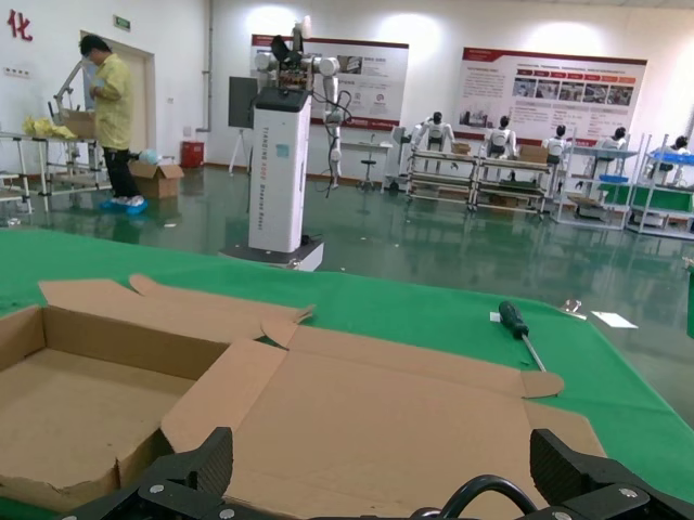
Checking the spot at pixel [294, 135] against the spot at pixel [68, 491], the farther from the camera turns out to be the spot at pixel [294, 135].
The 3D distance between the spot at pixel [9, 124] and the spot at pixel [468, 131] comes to 5.99m.
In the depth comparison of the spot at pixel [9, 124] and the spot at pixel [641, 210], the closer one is the spot at pixel [9, 124].
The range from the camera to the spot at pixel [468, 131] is 6.49m.
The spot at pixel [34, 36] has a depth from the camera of 4.93m.
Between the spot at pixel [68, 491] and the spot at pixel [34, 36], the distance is 6.49m.
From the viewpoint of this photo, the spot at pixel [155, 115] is 6.44m away.
